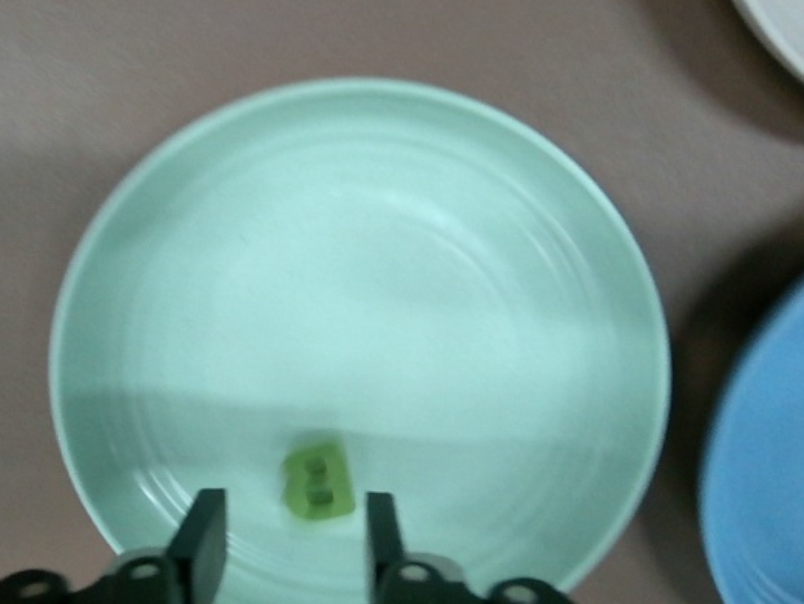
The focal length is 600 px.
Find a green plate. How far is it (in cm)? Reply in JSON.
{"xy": [369, 266], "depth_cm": 20.6}
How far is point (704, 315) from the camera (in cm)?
21.0
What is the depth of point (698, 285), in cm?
20.8
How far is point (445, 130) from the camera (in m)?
0.187
